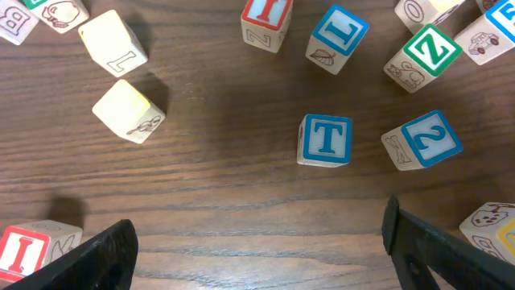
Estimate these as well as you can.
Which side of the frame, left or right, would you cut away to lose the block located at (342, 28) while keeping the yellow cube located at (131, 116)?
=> right
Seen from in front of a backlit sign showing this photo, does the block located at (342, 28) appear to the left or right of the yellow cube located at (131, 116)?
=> right
